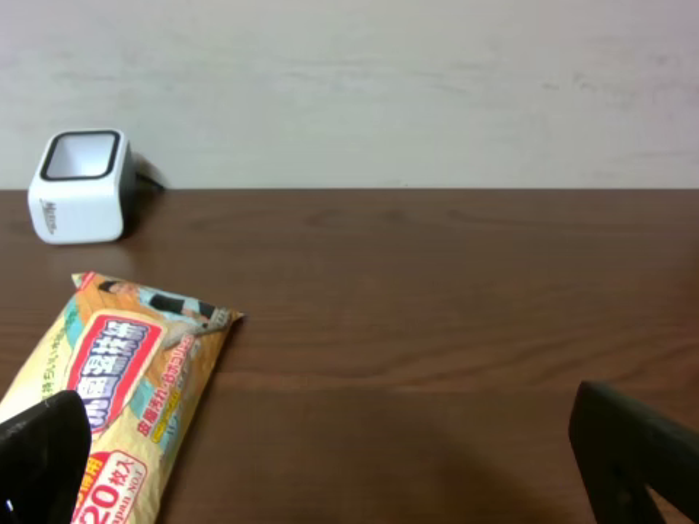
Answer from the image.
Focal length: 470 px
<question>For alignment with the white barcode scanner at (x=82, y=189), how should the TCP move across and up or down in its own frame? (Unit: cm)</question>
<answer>23.7cm to the left; 5.7cm down.</answer>
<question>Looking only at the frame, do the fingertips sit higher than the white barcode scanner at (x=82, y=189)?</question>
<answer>No.</answer>
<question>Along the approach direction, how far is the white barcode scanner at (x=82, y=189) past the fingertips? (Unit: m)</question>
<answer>~0.373m.</answer>
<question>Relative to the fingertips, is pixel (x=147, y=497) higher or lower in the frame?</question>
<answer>Lower.</answer>
